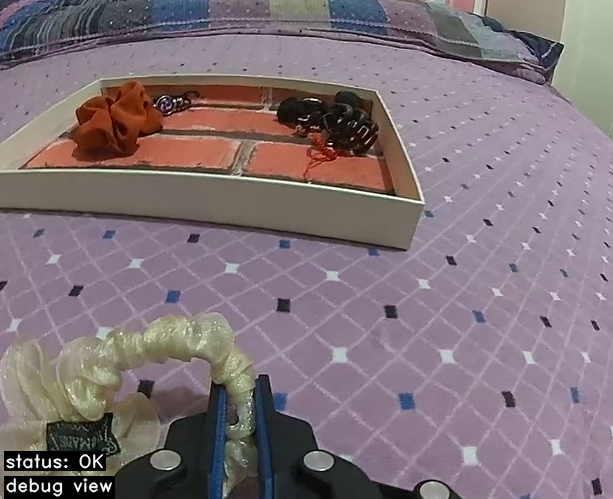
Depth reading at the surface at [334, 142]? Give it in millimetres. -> roughly 319 millimetres
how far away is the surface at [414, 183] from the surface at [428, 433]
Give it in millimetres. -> roughly 149 millimetres
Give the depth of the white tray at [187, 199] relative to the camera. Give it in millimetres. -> roughly 215 millimetres
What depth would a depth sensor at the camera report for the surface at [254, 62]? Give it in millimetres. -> roughly 579 millimetres
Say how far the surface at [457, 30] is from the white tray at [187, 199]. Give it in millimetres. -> roughly 1195 millimetres
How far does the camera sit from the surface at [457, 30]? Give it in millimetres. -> roughly 1006 millimetres
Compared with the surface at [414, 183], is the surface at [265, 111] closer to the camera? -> no
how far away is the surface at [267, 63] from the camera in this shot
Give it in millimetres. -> roughly 584 millimetres
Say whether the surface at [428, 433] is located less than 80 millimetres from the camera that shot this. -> no
